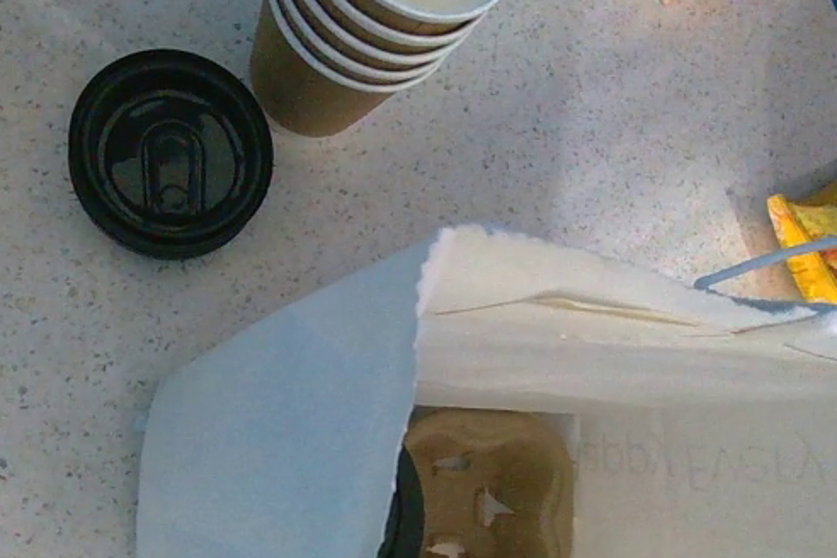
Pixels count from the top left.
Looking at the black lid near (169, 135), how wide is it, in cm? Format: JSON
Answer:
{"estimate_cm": 9.0}
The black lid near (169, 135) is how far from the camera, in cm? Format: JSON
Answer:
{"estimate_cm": 31.3}
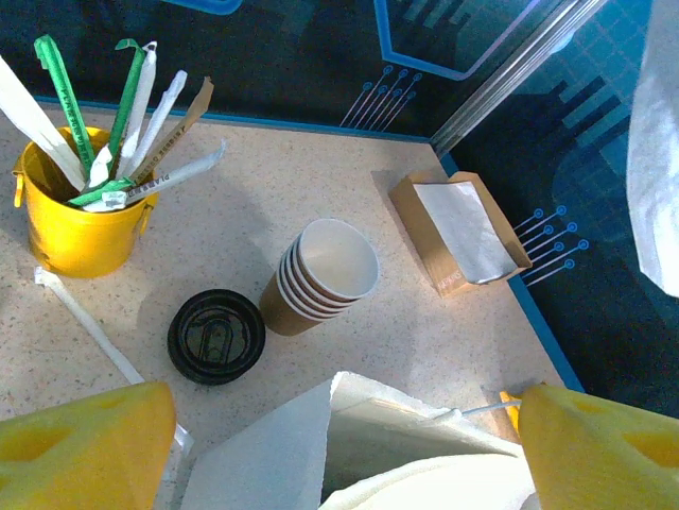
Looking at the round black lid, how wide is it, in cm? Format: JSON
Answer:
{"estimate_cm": 9.4}
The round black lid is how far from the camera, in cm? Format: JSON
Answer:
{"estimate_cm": 41.5}
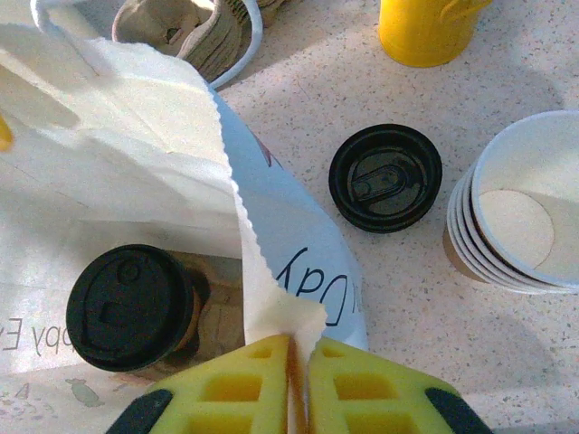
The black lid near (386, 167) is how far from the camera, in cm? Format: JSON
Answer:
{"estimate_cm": 30.7}
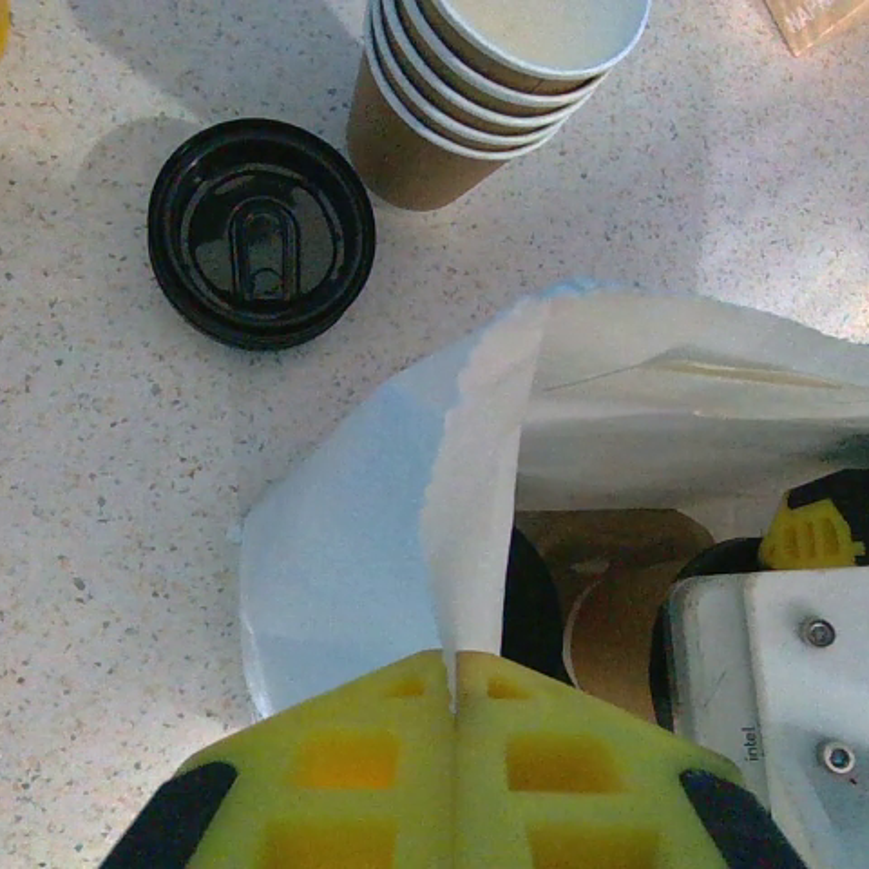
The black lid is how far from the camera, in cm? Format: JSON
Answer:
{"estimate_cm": 29.9}
